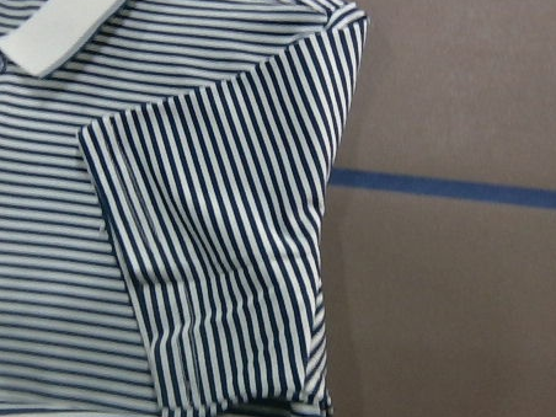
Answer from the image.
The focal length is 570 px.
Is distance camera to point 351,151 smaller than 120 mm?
no
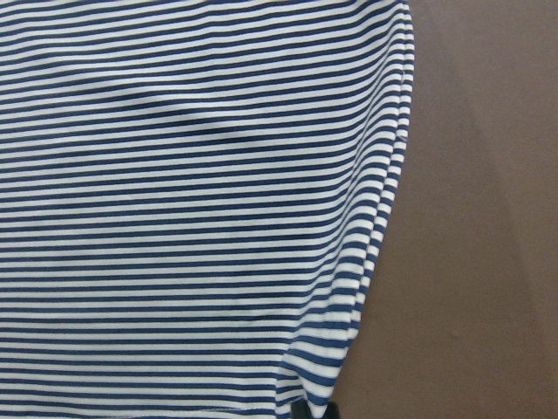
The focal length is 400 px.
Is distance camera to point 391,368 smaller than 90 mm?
no
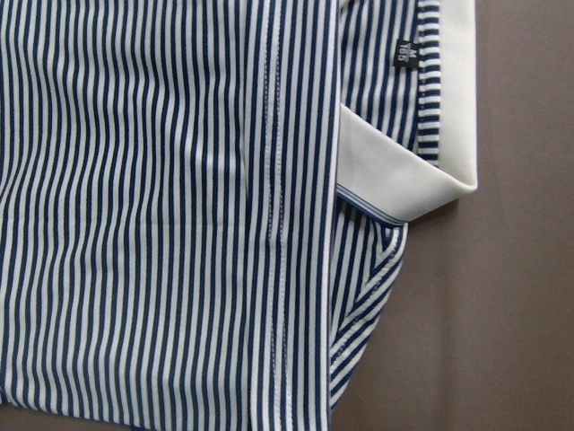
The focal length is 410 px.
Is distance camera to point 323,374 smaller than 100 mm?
no
